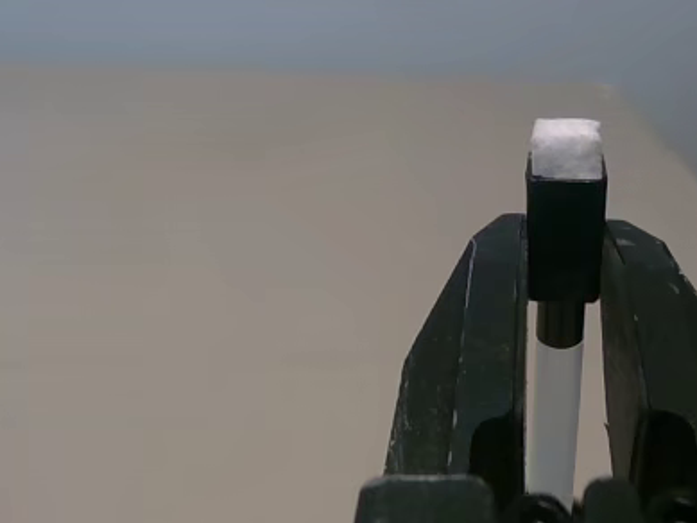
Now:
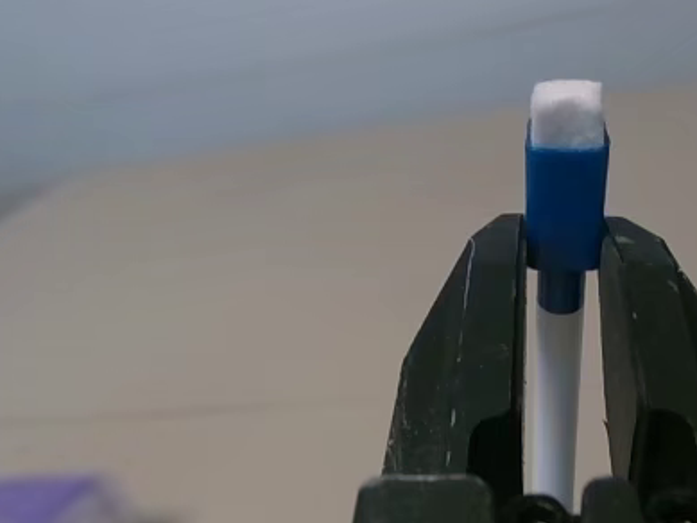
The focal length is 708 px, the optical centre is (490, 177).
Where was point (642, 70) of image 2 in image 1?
[413, 60]
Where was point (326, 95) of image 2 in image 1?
[66, 24]
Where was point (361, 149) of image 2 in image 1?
[98, 90]
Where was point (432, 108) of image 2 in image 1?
[190, 60]
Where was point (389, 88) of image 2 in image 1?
[143, 30]
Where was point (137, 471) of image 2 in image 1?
out of view
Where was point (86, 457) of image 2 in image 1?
out of view
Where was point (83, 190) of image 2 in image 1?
out of view
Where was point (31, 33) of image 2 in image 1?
out of view
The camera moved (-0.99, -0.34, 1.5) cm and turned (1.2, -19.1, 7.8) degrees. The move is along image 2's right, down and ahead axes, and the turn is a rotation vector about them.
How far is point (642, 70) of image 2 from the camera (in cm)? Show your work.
Same point in image 1: (413, 60)
Lens distortion: small
Corrected for the turn = (413, 60) rotated by (-1.2, 19.1, -7.8) degrees = (637, 69)
Shift in x = 637 - 642 = -5 px, too small to triangulate
Depth by eye ≈ 137.6 cm
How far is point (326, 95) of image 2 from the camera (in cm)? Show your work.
Same point in image 1: (66, 24)
Lens distortion: too large to triangulate
Depth by eye ≈ 147.4 cm
